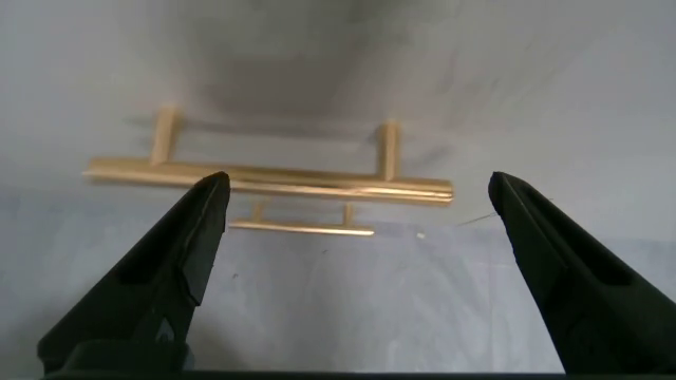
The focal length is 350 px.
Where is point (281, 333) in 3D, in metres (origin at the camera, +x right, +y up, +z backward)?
(-0.085, -0.223, -0.544)

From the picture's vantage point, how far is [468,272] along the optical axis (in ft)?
1.858

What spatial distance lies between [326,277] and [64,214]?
1.443 ft

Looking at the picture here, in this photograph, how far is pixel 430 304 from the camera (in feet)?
1.822

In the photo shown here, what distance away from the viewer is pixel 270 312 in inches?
21.63

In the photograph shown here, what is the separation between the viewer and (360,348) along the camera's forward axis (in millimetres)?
543

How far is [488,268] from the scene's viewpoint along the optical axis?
56.9cm

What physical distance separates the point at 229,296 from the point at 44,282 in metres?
0.293

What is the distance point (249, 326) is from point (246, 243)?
13.0 centimetres

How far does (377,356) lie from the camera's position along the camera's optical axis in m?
0.541

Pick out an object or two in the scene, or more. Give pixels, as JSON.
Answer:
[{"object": "gold handle", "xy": [268, 182]}]

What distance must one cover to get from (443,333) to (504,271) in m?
0.142

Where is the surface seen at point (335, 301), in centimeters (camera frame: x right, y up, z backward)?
(-0.1, -17.7, -55.4)

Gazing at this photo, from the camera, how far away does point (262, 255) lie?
0.565 metres

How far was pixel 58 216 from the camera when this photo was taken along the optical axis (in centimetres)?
56.7
